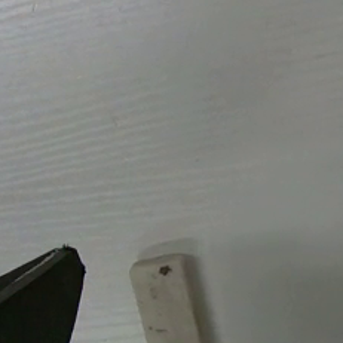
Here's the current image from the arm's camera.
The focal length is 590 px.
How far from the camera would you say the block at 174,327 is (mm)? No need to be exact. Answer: 220
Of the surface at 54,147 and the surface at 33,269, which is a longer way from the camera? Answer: surface at 54,147
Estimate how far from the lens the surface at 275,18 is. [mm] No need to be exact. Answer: 207
